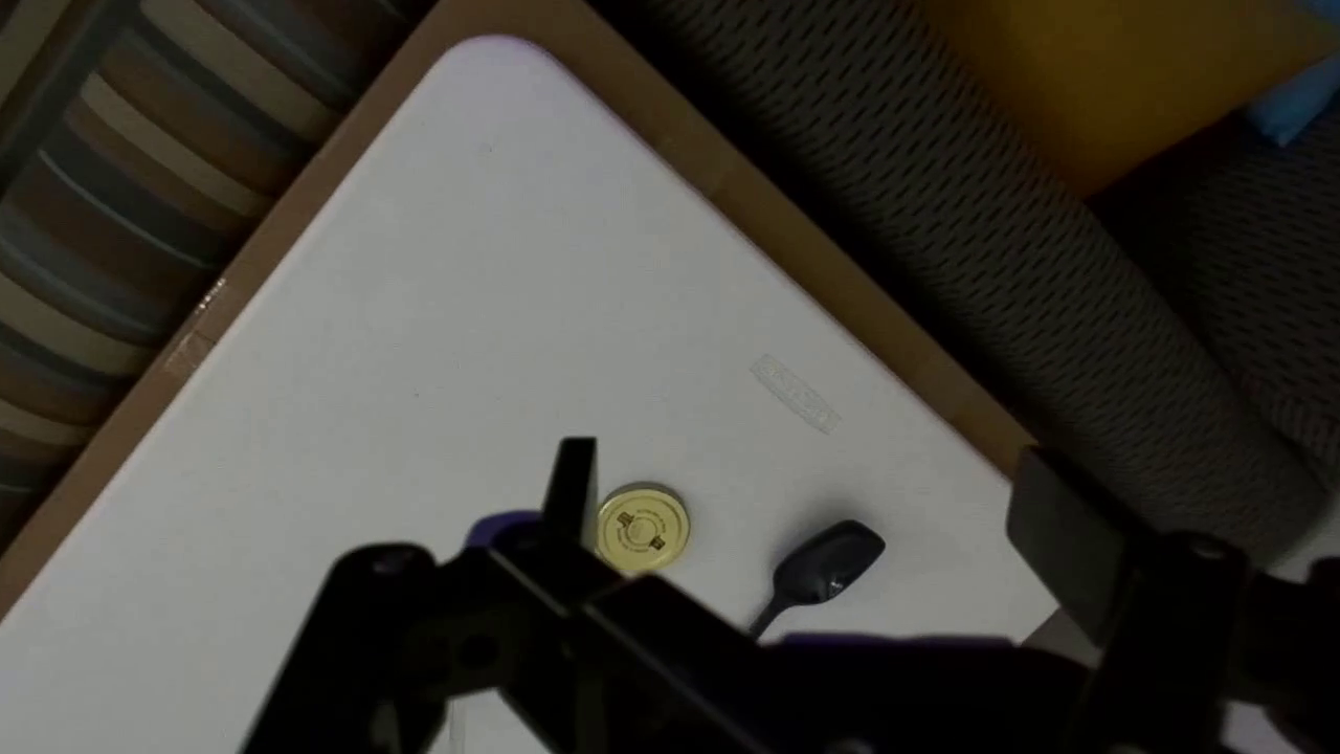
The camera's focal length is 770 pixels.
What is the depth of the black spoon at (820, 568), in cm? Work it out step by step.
Physical size ≈ 10.8 cm
Opposite edges: (758, 615), (871, 530)
Size in pixels = √((871 - 758)² + (615 - 530)²) = 141 px
Depth = focal length × physical size / size in pixels = 770 × 10.8 / 141 = 59.0 cm
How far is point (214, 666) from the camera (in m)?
0.53
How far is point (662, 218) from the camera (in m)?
0.48
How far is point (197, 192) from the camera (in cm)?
48.1
